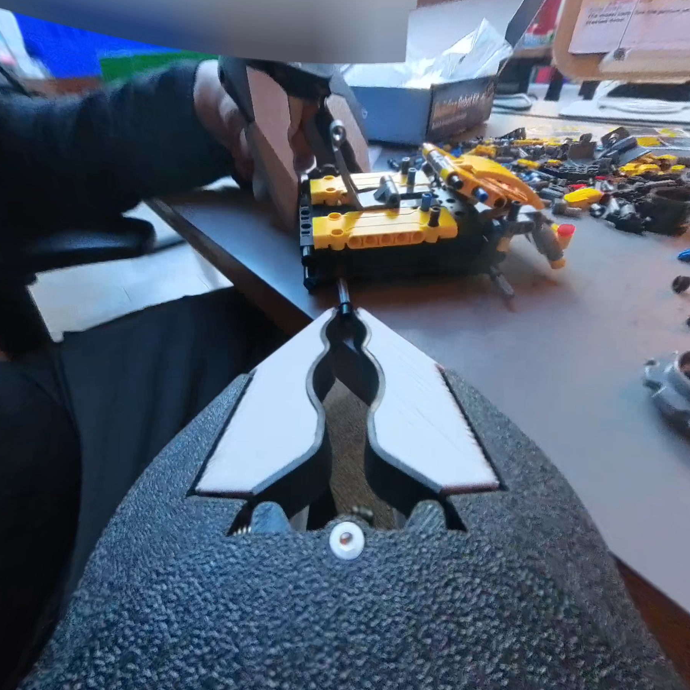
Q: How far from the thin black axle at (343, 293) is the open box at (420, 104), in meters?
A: 0.322
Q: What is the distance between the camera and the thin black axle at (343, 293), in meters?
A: 0.151
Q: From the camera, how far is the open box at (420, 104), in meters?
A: 0.343
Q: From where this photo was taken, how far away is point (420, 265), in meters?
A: 0.165
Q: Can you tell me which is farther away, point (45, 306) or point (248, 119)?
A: point (45, 306)
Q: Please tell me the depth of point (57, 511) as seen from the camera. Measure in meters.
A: 0.165
